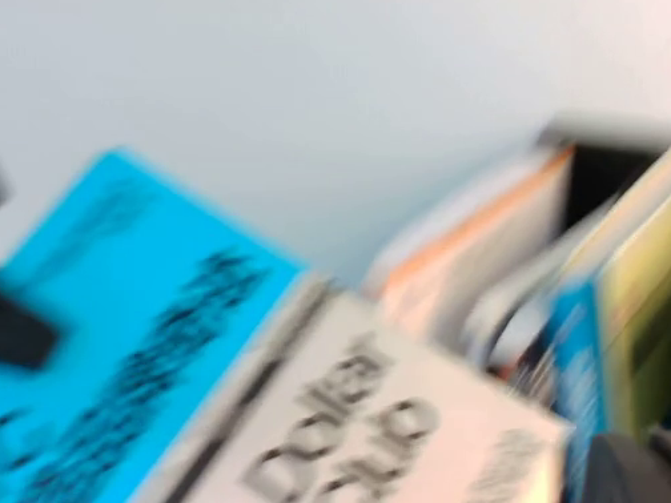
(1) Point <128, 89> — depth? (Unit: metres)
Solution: 0.783 metres
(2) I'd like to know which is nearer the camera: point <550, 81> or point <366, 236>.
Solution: point <550, 81>
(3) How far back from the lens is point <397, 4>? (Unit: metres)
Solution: 0.607 metres
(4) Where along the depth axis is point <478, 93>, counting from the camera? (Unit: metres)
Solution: 0.604 metres
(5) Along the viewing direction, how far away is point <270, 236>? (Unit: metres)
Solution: 0.768 metres
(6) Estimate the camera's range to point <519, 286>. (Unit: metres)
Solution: 0.448 metres
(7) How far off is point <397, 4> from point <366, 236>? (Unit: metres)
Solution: 0.199 metres
